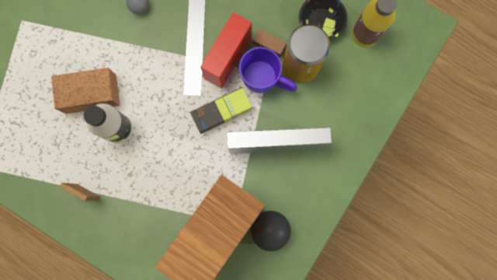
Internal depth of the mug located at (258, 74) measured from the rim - 6 cm
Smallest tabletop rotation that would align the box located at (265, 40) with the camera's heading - 62°
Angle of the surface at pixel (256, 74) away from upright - 90°
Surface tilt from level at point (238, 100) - 0°
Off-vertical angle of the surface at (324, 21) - 90°
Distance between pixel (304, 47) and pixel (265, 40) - 12 cm
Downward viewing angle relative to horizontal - 83°
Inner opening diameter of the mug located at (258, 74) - 7 cm
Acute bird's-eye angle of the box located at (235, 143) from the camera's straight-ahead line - 87°
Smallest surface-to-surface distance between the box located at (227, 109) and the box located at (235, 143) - 3 cm
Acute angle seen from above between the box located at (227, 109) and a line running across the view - 26°
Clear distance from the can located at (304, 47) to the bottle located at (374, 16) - 8 cm
